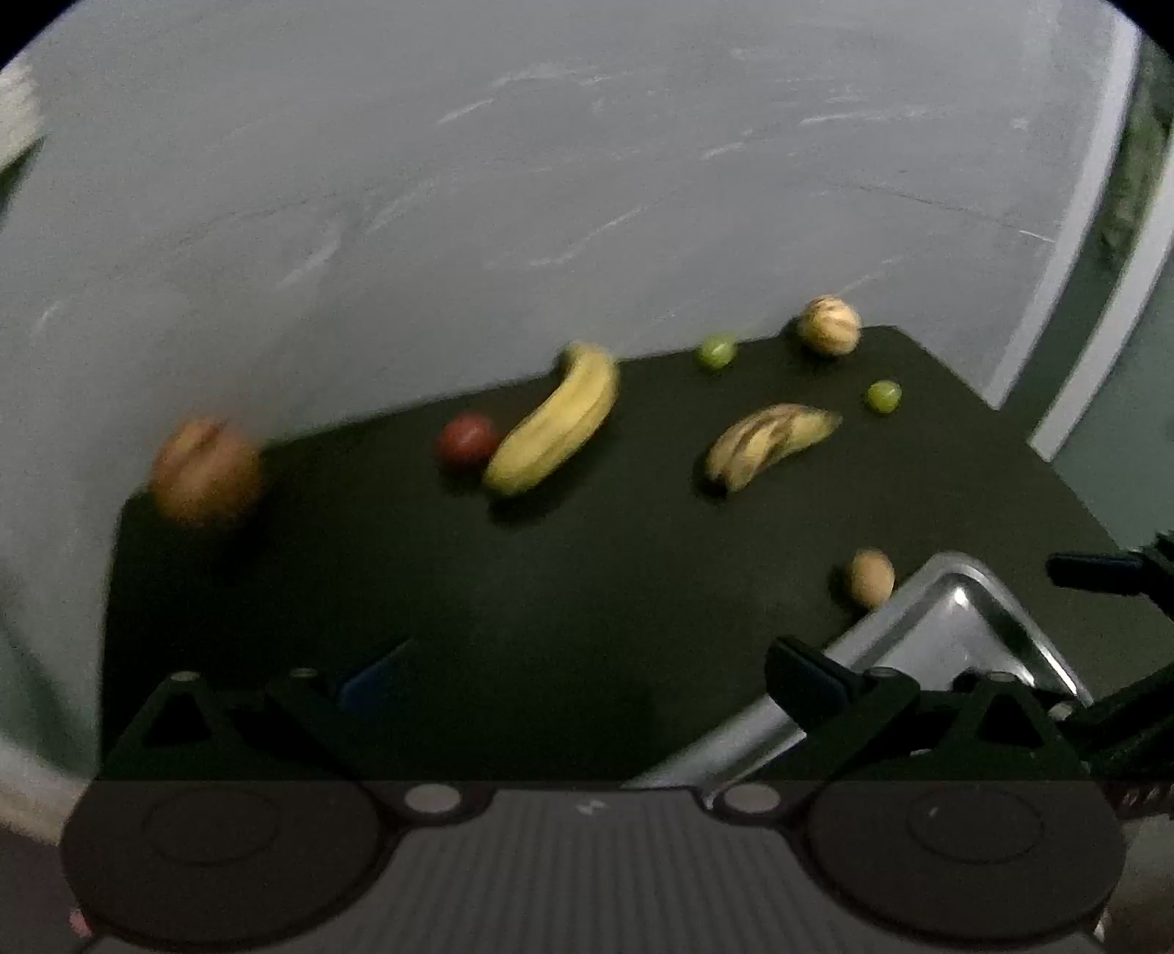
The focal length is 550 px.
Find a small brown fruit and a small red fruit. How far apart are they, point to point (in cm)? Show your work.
Small brown fruit: pixel (205, 475), depth ≈ 22.3 cm
Small red fruit: pixel (470, 439), depth ≈ 28.9 cm
Difference in the image plane ≈ 13.0 cm
Depth difference = 28.9 - 22.3 = 6.6 cm
Total distance = √(difference in the image plane² + depth difference²) = √(13.0² + 6.6²) = 14.6 cm
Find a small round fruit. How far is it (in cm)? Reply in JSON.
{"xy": [882, 395], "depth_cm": 36.7}
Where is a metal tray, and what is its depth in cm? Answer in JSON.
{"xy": [952, 617], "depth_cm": 25.3}
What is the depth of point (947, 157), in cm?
36.1
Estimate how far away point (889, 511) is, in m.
0.308
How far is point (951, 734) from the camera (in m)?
0.068
